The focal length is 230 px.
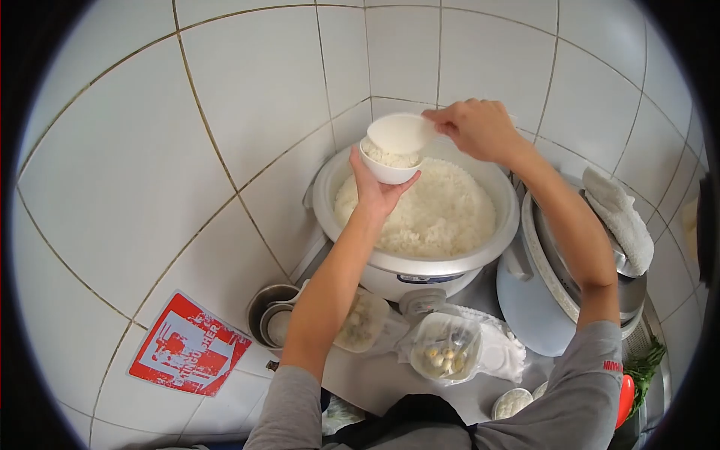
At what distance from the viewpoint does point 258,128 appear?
1.349 feet

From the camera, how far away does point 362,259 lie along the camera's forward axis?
317 mm

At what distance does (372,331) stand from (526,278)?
0.349m

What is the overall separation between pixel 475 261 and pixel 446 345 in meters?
0.227

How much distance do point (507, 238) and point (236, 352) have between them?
67.9 centimetres

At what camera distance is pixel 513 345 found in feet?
1.462

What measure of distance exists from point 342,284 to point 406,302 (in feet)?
0.737

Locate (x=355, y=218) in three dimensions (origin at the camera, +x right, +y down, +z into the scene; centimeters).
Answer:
(-1.3, -1.8, 33.5)

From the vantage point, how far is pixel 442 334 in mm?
464

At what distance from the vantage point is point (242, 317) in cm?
46.4

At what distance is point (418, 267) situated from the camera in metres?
0.345

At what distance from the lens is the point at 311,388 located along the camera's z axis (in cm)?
19.4

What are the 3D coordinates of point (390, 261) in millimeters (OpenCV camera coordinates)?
(41, 48, 354)

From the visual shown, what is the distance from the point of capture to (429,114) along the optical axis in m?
0.260

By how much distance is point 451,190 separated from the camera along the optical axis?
0.558 meters

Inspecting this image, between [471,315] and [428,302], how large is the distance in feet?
0.562

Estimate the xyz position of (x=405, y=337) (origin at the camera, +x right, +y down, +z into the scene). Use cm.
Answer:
(9.2, 23.6, 46.5)
